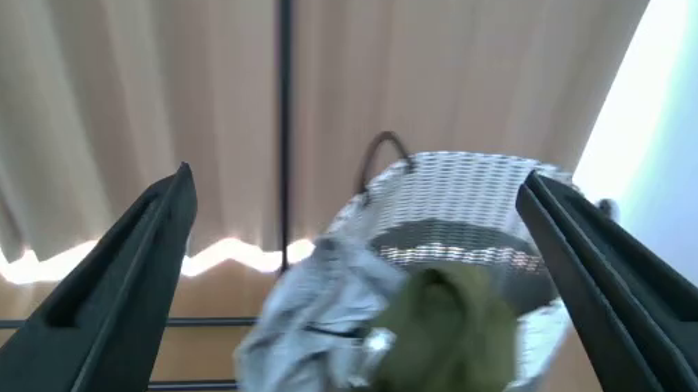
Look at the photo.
Checking: how far is pixel (x=545, y=64) from my camera right now?
=> 1057 millimeters
Please tell me the depth of pixel (x=481, y=178) as seen from the camera.
=> 849 millimeters
Give me the range from the camera to pixel (x=257, y=44).
=> 916 millimeters
If I drew a straight line from pixel (x=213, y=178) to pixel (x=505, y=24), how long would it be?
=> 757 millimeters
Please report the distance between the lens and pixel (x=335, y=97).
=> 1028 millimeters
how far away is pixel (x=505, y=24) from the camera in this shot
=> 1040 millimeters
I'm wondering how far pixel (x=105, y=160) is from pixel (x=545, y=64).
=> 1011 millimeters
I want to know how far pixel (x=335, y=97) is from pixel (x=481, y=178).
=> 382 millimeters
